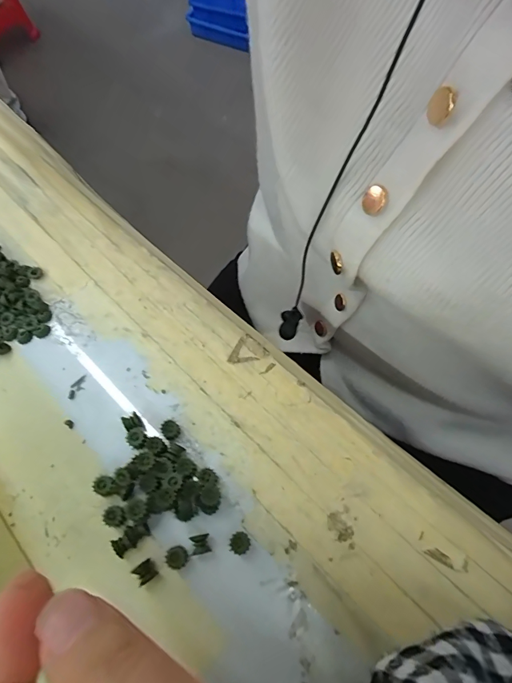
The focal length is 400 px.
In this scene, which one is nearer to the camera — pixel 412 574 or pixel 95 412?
pixel 412 574

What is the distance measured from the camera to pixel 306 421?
170 mm

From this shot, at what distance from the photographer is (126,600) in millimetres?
141

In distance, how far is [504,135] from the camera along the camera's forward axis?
0.405 ft

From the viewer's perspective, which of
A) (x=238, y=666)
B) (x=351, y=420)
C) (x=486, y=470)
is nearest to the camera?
(x=238, y=666)

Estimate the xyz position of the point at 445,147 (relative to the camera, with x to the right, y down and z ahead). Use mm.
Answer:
(62, -64, 131)

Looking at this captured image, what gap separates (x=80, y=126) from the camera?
1.720m

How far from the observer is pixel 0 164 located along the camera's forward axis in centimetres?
23.8

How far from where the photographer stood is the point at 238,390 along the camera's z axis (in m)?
0.177

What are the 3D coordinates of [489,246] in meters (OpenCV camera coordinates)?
(0.076, -0.031, 0.130)

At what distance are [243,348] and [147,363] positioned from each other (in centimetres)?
4.4

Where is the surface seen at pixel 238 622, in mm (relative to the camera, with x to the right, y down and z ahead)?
(-6, 99, 140)

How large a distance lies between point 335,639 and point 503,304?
0.126m

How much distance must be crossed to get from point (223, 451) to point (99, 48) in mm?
2266

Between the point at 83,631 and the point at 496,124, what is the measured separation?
0.586ft

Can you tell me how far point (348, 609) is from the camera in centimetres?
14.0

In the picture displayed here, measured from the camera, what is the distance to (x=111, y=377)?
181 mm

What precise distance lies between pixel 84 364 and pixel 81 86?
2062mm

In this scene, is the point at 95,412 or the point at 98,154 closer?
the point at 95,412

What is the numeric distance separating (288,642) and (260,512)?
0.042m

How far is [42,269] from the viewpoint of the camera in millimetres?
207

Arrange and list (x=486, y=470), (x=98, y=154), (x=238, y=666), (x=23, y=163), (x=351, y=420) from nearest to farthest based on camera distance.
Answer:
(x=238, y=666), (x=351, y=420), (x=23, y=163), (x=486, y=470), (x=98, y=154)

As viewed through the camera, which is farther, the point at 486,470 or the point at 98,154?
the point at 98,154
